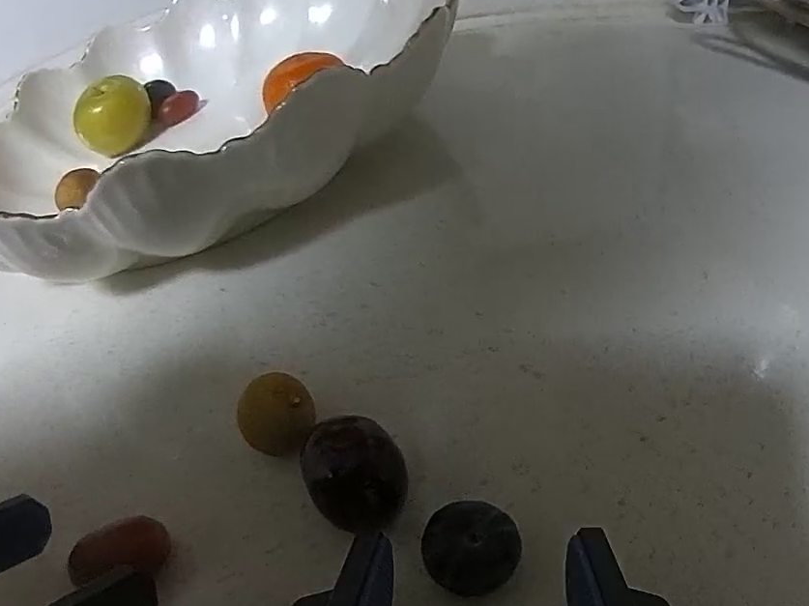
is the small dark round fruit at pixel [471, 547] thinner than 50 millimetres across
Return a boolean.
true
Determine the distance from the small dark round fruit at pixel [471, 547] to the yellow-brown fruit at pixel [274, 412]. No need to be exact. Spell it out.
sixty-three millimetres
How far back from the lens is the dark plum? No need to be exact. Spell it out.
one hundred thirty-three millimetres
